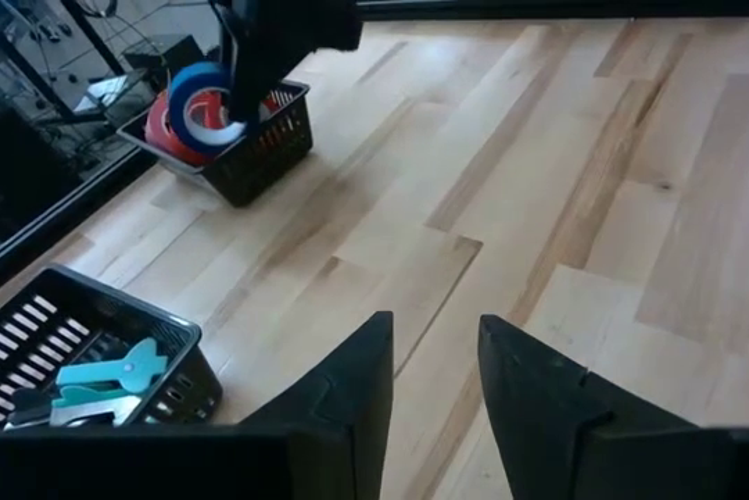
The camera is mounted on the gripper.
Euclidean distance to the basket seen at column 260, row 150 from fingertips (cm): 27.8
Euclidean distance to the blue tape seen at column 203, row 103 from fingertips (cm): 34.4
